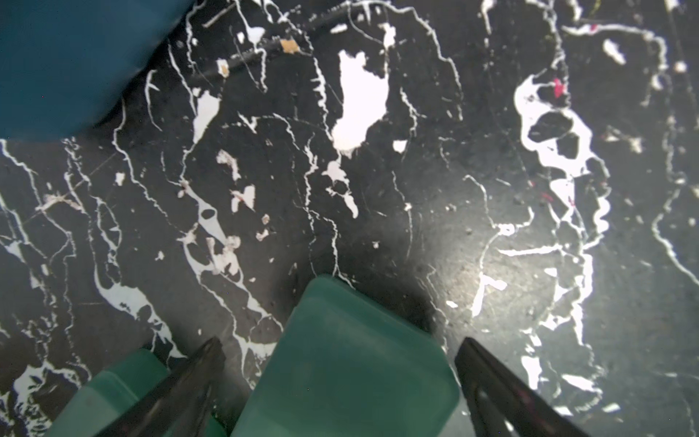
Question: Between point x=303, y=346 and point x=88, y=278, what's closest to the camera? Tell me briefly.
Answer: For point x=303, y=346 versus point x=88, y=278, closer to the camera is point x=303, y=346.

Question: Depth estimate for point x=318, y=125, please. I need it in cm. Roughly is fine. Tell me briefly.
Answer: Relative to the camera, point x=318, y=125 sits at a depth of 11 cm.

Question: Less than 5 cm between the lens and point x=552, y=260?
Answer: no

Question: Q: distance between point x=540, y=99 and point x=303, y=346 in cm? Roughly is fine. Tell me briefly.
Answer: Going straight from point x=540, y=99 to point x=303, y=346 covers 13 cm.

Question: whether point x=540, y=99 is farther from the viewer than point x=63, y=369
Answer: no

